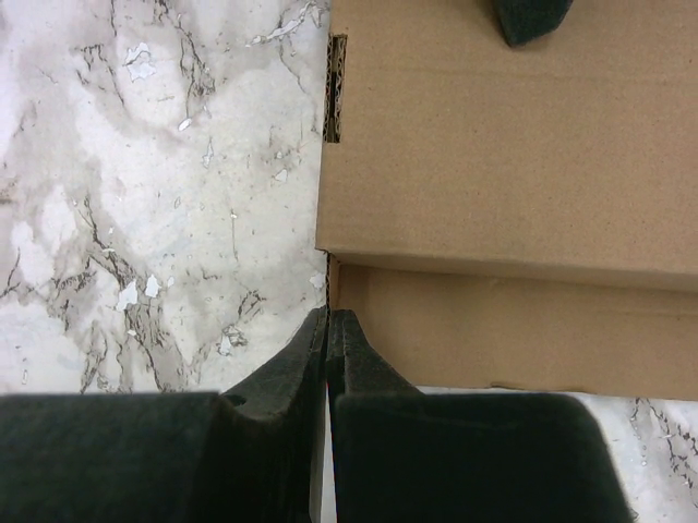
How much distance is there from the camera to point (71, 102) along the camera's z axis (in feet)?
0.571

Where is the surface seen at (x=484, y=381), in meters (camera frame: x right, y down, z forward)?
(0.050, 0.044, 0.159)

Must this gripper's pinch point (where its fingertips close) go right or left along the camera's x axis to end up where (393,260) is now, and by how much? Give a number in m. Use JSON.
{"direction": "right", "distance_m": 0.020}

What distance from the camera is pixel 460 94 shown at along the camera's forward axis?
11.8 centimetres

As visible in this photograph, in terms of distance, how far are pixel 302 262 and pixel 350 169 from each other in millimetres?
62

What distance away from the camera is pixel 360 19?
0.393 ft

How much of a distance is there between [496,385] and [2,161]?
0.217 m

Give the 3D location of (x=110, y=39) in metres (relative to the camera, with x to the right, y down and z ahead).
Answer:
(-0.098, -0.091, 0.173)

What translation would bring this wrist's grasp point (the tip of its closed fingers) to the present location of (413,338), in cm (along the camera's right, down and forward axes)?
(3.0, 1.0, 1.0)

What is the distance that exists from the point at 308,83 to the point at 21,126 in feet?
0.393

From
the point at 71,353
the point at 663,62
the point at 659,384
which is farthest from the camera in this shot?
the point at 71,353

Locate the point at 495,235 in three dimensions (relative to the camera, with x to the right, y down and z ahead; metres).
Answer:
(0.040, -0.008, 0.117)

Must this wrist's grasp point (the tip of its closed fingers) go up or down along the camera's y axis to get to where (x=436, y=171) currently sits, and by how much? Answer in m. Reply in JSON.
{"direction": "up", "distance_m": 0.043}

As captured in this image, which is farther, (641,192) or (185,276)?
(185,276)

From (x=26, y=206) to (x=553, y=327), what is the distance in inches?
8.40

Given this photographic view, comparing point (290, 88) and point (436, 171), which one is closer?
point (436, 171)

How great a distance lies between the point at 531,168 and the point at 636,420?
121 mm

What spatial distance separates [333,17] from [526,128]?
62mm

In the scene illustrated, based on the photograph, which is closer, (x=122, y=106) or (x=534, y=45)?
(x=534, y=45)

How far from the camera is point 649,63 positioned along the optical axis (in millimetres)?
115

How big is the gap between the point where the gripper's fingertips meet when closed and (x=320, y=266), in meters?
0.029

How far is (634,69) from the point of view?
0.377 feet

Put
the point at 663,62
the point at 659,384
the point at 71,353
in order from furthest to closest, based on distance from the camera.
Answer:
1. the point at 71,353
2. the point at 659,384
3. the point at 663,62

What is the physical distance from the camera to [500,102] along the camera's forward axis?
0.384ft

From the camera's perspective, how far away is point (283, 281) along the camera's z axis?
17.2cm

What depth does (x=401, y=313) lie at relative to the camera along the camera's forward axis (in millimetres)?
159

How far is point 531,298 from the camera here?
154 mm
